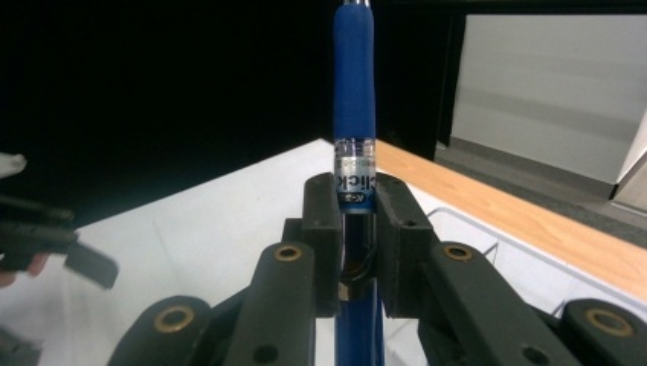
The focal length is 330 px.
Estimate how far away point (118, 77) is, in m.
0.856
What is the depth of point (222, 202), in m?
0.446
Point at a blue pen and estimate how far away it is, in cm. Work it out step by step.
Location: (357, 321)
Edges: (338, 183), (374, 183)
Size in the image = 374 - 338 = 36 px
Physical size ≈ 1.0 cm
Distance from the camera = focal length * physical size / size in the image = 330 * 1.0 / 36 = 9.2 cm
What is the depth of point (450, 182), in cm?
47.6
